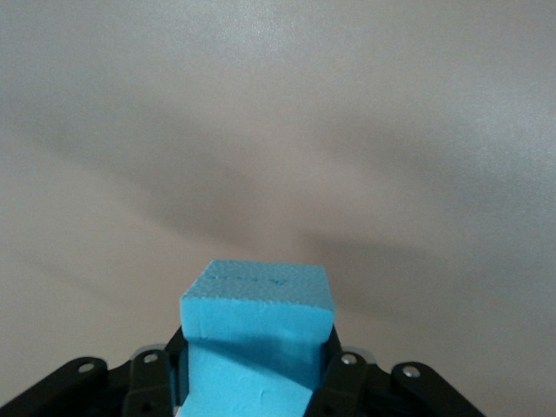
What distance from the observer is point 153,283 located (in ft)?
1.068

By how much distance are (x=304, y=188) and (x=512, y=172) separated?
0.489ft

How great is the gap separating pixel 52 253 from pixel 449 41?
0.386 metres

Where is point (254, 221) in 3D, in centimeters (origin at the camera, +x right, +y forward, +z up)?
(-2.2, 28.4, -0.7)

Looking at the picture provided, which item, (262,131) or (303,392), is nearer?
(303,392)

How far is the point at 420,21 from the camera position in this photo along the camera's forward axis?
213 millimetres

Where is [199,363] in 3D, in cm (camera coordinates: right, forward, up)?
(-3.0, 12.5, -5.6)

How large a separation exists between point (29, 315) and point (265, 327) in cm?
37.9

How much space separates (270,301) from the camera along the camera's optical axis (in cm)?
12.1

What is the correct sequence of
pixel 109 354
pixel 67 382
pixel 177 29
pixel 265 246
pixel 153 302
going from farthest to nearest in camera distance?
pixel 109 354, pixel 153 302, pixel 265 246, pixel 177 29, pixel 67 382

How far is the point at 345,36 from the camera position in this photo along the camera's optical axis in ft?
0.729

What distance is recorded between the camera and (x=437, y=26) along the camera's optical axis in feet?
0.696

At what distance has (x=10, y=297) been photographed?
0.365m

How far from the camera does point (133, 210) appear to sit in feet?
0.979

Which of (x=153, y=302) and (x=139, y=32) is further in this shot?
(x=153, y=302)

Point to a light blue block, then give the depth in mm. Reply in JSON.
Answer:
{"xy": [258, 334], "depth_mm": 122}

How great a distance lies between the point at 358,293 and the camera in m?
0.294

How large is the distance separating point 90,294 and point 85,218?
0.087m
